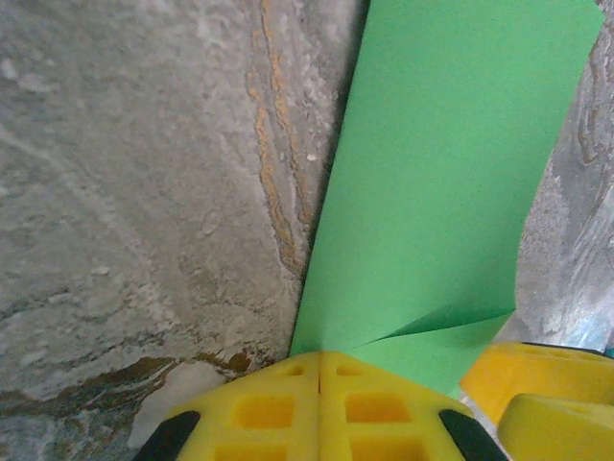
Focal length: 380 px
### Is the green paper @ [463, 85] further left than the gripper is? Yes or no?
No.

### State the up/down offset of the green paper @ [463, 85] from the gripper's pointing line in the gripper frame. Measure in centimetres.
up by 6.4

### Looking down the gripper's axis, how far ahead of the tips is the green paper @ [463, 85]? Measure in centimetres. Number only.
2.6

